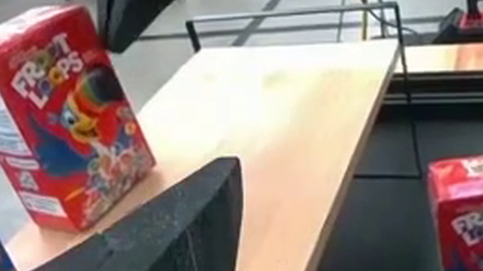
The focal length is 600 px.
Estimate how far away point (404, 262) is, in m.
0.49
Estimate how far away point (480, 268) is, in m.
0.39
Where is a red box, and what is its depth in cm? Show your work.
Location: (32, 73)
Opposite edges: (7, 22), (108, 208)
Size in the image = √((108 − 7)² + (208 − 22)²) = 212 px
Real size ≈ 12.4 cm
Distance from the camera = focal length × real size ÷ size in the image = 600 × 12.4 ÷ 212 = 35.1 cm
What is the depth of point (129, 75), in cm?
294.4
